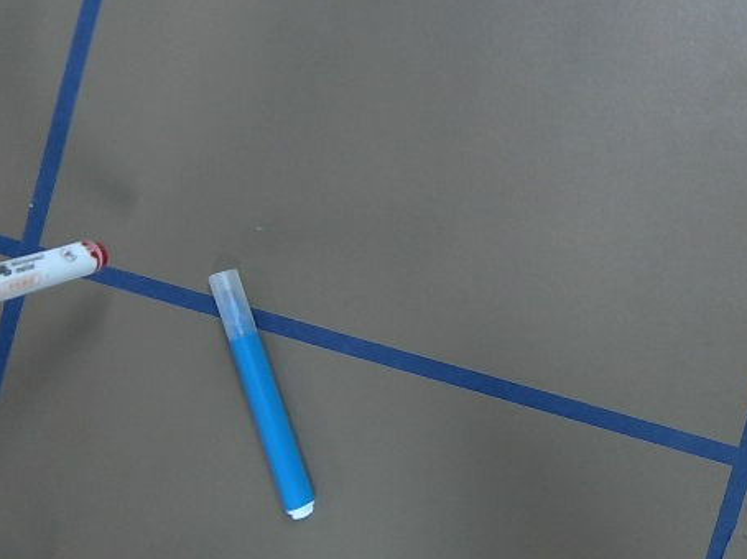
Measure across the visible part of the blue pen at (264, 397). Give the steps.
True size ≈ 13.4 cm
Endpoints: (222, 271), (304, 517)
Apparent size = √((304 − 222)² + (517 − 271)²) = 259 px
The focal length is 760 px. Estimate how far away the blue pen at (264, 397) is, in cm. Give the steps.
Distance from the camera = focal length × true size / apparent size = 760 × 13.4 / 259 = 39.3 cm
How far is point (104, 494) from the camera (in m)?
0.406
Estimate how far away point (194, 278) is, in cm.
40.5
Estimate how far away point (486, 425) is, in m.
0.398
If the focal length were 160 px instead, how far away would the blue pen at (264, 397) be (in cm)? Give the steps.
Distance from the camera = focal length × true size / apparent size = 160 × 13.4 / 259 = 8.3 cm
